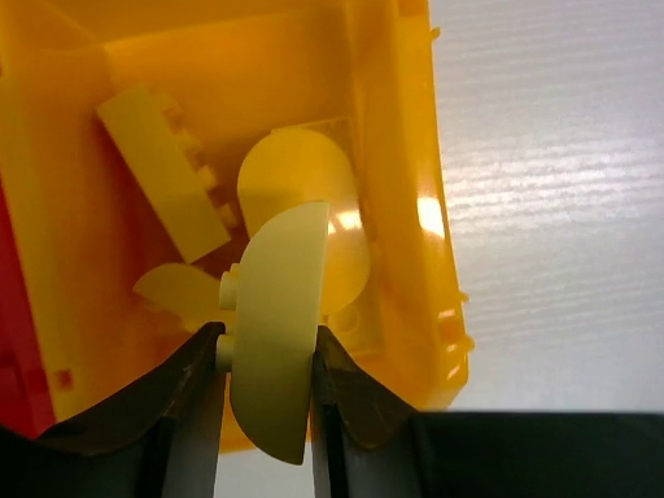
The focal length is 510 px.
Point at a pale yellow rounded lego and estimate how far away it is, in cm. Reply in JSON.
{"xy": [274, 289], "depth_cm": 12.1}
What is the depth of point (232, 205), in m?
0.190
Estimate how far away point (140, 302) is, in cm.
19.5
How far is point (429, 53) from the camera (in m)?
0.128
